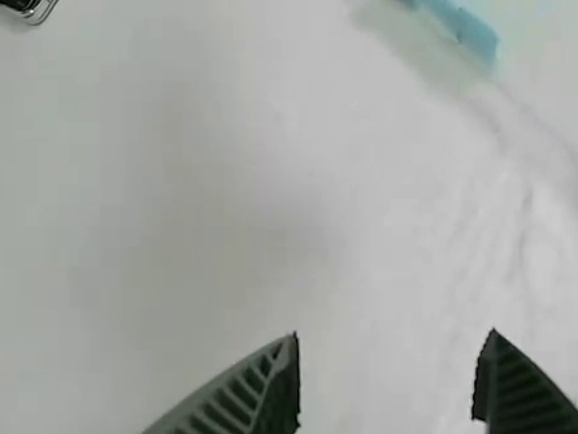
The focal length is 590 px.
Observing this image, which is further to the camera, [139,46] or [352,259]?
[139,46]

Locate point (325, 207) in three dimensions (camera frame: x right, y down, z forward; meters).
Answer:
(0.016, -0.004, 0.257)

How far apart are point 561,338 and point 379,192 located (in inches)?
3.61

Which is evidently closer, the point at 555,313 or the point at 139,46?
the point at 555,313

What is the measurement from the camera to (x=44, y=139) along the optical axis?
12.66 inches

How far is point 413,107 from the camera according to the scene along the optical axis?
9.95 inches

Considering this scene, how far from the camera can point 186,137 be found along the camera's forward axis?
0.291 meters

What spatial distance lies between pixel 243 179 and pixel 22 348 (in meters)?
0.138

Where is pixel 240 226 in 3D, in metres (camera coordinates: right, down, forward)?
(-0.022, 0.005, 0.269)

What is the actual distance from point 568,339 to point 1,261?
0.890 ft

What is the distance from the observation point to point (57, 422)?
0.918 ft

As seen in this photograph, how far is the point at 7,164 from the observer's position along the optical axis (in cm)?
32.7

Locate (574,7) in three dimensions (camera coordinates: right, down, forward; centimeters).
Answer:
(11.8, -8.6, 23.8)

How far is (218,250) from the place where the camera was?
27.0 cm

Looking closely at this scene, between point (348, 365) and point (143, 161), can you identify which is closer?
point (348, 365)

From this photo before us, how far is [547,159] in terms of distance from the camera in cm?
22.8

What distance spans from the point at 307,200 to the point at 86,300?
11.9 cm

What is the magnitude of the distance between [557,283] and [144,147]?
20.0 cm

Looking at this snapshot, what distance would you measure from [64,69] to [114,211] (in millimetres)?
90

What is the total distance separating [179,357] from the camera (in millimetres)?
265

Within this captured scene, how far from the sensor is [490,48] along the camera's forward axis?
0.792ft
